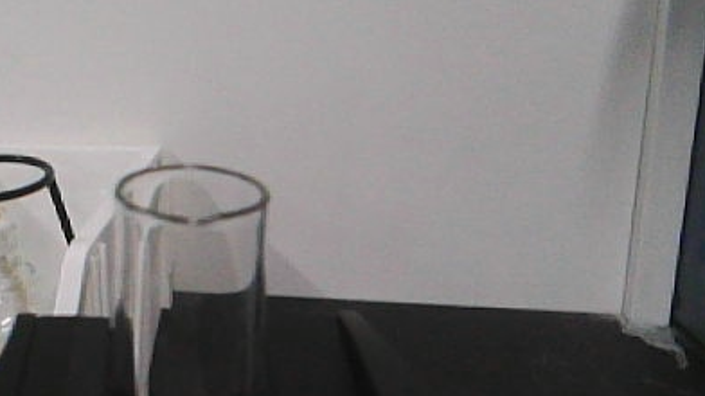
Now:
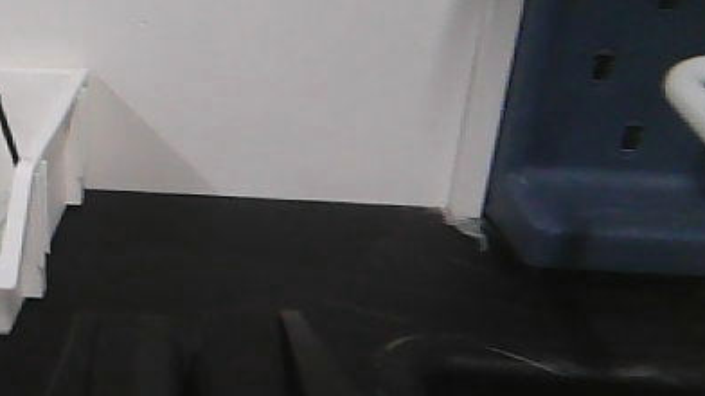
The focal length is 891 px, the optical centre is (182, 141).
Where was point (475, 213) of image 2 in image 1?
[662, 320]
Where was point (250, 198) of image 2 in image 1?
[363, 304]
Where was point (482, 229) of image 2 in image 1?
[677, 340]
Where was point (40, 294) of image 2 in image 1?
out of view
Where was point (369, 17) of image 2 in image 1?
[506, 73]
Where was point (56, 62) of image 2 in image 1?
[127, 138]
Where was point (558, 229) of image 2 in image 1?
out of view
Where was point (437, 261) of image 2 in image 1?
[620, 383]
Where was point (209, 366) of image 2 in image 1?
on the gripper
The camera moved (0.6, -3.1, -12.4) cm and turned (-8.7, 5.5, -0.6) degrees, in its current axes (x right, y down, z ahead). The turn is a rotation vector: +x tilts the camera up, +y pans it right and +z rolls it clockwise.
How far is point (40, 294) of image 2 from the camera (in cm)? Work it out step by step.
Match in image 1: out of view, so can't triangulate
Estimated depth ≈ 62.2 cm
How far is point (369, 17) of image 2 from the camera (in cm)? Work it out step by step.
Match in image 1: (506, 73)
Lens distortion: small
With the camera's turn undone = (506, 73) rotated by (8.7, -5.5, 0.6) degrees = (420, -59)
Disparity in y = -59 − 17 = -76 px
Pixels from centre = -59 − 141 = -200 px
Depth = (focal length × move down − pixels from centre × move ahead) ÷ disparity = (891 × (-3.1) − (-200) × (-12.4)) ÷ (-76) = (-2762.1 − 2480) ÷ (-76) = -5242.1 ÷ (-76) = 69.0 cm
